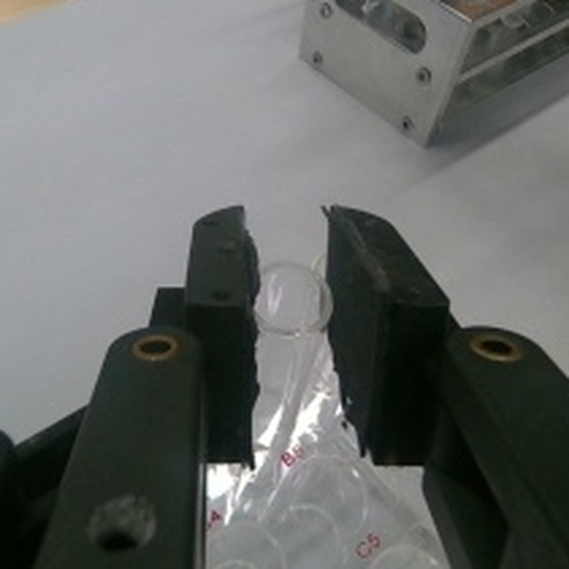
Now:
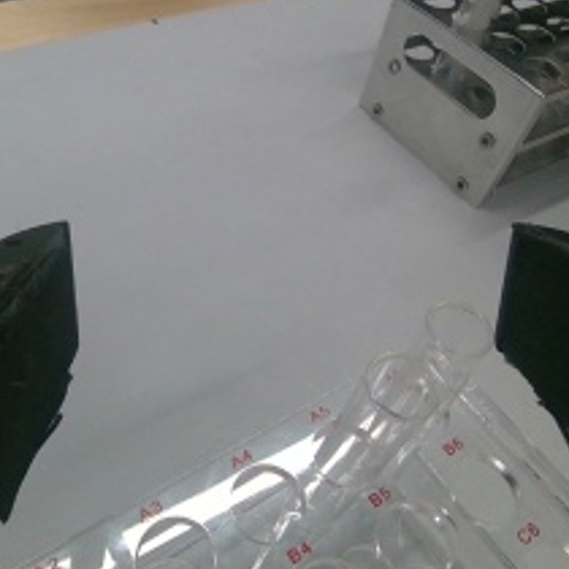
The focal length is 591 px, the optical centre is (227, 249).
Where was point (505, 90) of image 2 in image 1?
[433, 21]
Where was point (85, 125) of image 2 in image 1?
[18, 113]
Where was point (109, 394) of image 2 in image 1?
[55, 381]
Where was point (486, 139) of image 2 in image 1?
[422, 74]
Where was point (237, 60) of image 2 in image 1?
[171, 26]
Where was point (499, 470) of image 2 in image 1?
hidden
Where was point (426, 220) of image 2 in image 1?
[373, 166]
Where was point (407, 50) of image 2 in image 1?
out of view
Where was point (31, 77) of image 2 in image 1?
out of view
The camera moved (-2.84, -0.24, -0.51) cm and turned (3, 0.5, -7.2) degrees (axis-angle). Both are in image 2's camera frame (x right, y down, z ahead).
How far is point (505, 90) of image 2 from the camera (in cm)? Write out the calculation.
Same point in image 1: (433, 21)
Lens distortion: small
With the camera's turn undone = (433, 21) rotated by (-3, -0.5, 7.2) degrees = (448, 83)
Disparity in x = 448 − 505 = -57 px
Pixels from centre = 448 − 227 = 221 px
Depth = (focal length × move right − pixels from centre × move ahead) / disparity = (591 × (-2.84) − 221 × (-0.51)) / (-57) = (-1678.44 − (-112.71)) / (-57) = -1565.73 / (-57) = 27.5 cm
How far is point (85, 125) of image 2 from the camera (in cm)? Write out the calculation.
Same point in image 1: (18, 113)
Lens distortion: small
With the camera's turn undone = (18, 113) rotated by (-3, -0.5, 7.2) degrees = (31, 120)
Disparity in x = 31 − 85 = -54 px
Pixels from centre = 31 − 227 = -196 px
Depth = (focal length × move right − pixels from centre × move ahead) / disparity = (591 × (-2.84) − (-196) × (-0.51)) / (-54) = (-1678.44 − 99.96) / (-54) = -1778.4 / (-54) = 32.9 cm
